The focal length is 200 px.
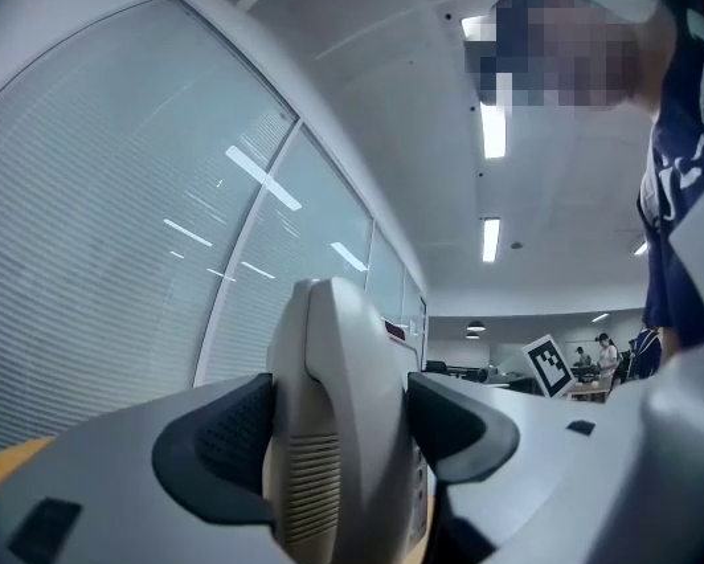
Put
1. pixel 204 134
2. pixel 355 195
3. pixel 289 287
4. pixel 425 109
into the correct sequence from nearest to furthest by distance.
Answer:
pixel 204 134, pixel 289 287, pixel 355 195, pixel 425 109

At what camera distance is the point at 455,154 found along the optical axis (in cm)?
223.9

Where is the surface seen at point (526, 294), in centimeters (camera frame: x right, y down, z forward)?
(376.8, 27.5, 358.5)

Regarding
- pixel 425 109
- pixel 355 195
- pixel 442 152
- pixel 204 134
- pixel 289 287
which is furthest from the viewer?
pixel 442 152

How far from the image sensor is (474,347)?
5.56 m

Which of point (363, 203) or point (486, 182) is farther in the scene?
point (486, 182)

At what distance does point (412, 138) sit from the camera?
210.9 cm

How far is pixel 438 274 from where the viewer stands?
14.484ft

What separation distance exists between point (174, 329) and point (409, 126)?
9.164 ft

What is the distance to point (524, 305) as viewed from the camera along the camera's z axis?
3.55 metres

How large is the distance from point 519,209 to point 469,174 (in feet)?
4.23

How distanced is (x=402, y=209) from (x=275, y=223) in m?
2.33

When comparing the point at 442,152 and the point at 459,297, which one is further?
the point at 459,297

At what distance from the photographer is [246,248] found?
75.1 centimetres

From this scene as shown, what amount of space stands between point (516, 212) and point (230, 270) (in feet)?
13.63

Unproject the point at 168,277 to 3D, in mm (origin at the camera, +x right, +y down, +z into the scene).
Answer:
(-582, -14, 496)

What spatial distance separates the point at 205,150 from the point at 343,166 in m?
1.04

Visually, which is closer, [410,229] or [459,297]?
[410,229]

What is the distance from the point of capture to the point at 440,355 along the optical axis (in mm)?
5884

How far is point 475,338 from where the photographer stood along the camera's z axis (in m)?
5.62

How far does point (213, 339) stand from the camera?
61.6 cm

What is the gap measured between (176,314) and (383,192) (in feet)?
7.28

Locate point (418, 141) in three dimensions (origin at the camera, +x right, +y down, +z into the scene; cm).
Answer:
(84.7, -175.1, 213.0)
